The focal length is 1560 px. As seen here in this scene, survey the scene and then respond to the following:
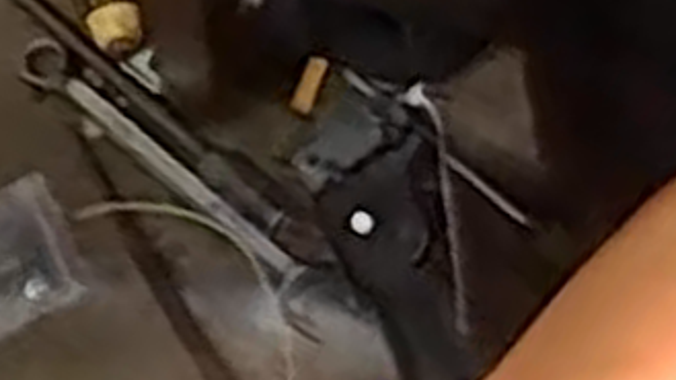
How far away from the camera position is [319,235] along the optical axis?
2.465 ft

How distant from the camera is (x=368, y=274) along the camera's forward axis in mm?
724

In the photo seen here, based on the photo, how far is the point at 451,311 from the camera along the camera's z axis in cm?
71.1

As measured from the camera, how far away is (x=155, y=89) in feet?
2.572

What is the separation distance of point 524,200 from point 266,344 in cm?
13.9

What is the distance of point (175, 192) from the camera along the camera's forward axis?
2.528ft

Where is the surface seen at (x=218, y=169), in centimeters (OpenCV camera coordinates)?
(-5.7, -1.0, 75.3)

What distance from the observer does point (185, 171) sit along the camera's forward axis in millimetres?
769

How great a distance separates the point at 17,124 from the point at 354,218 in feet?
0.591

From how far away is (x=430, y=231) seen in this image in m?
0.723

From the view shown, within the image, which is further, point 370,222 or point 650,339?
point 370,222

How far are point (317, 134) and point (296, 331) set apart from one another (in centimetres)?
9.9

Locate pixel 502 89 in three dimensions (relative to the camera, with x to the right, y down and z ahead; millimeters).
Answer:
(78, -48, 741)

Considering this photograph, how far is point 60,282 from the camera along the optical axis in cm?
76.4

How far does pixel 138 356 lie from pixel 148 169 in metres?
0.094

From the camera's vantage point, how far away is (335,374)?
0.729 metres

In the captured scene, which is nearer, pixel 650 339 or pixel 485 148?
pixel 650 339

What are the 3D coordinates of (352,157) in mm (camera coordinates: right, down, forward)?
(7, -16, 742)

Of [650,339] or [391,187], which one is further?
[391,187]

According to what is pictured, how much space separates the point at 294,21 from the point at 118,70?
9.0 centimetres

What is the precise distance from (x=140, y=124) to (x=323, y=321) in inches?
5.34
